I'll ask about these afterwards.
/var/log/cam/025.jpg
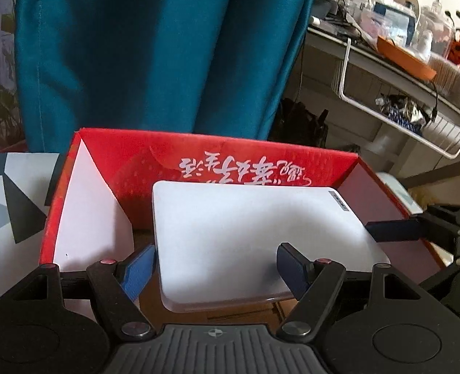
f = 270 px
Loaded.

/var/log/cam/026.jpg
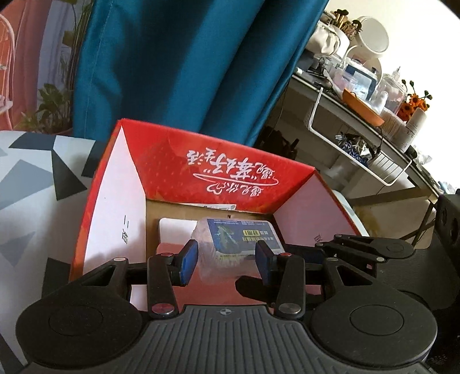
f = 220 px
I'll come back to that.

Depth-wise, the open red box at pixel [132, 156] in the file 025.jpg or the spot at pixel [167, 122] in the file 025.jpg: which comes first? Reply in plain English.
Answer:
The open red box at pixel [132, 156] in the file 025.jpg is closer.
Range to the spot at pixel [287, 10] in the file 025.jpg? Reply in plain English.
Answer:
About 30.4 cm from the camera.
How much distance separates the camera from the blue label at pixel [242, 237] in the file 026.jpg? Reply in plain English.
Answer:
Its depth is about 16.5 cm.
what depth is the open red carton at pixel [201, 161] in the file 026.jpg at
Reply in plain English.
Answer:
The camera is 27.7 cm from the open red carton at pixel [201, 161] in the file 026.jpg.
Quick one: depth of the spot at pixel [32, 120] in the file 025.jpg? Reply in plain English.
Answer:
Roughly 29.7 cm from the viewpoint.
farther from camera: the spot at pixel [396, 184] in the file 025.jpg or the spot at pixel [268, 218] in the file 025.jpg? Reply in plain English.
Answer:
The spot at pixel [396, 184] in the file 025.jpg is the farther one.
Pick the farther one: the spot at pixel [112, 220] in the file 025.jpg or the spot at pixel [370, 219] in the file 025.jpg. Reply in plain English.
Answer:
That's the spot at pixel [370, 219] in the file 025.jpg.
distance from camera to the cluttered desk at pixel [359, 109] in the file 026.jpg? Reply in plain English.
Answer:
About 44.4 cm from the camera.
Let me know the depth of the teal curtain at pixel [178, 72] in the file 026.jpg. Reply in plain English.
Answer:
Its depth is about 29.0 cm.
